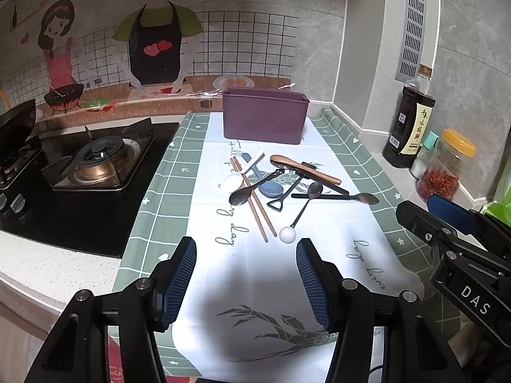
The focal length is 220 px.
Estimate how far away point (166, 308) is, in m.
0.07
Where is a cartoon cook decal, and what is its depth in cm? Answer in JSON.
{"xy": [153, 31], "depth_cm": 45.6}
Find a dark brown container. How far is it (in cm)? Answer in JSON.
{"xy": [259, 115], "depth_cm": 45.4}
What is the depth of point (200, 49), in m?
0.51
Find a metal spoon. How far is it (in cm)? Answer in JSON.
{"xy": [286, 235], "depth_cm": 27.9}
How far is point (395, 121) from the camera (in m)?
0.42
